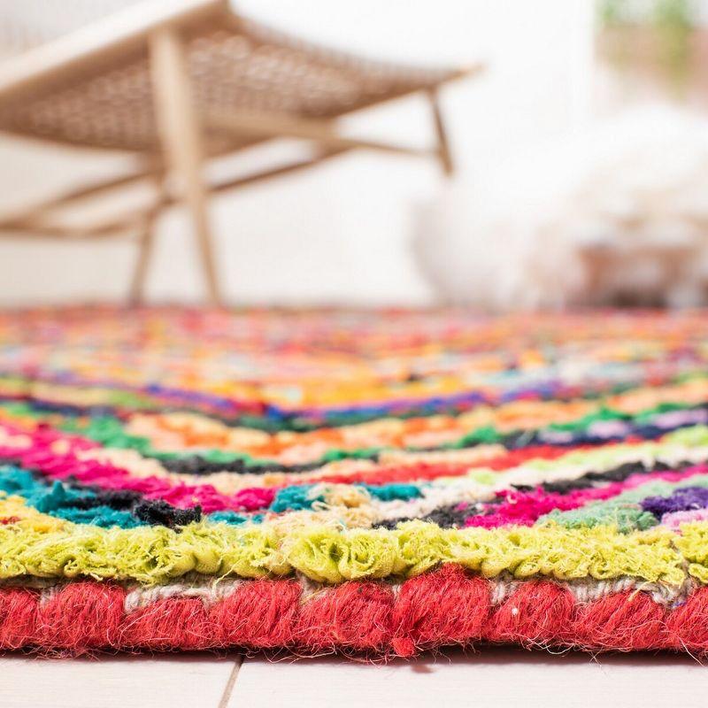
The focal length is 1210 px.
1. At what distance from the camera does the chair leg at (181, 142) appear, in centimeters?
about 152.4 cm
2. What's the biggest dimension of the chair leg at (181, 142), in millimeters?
about 350 mm
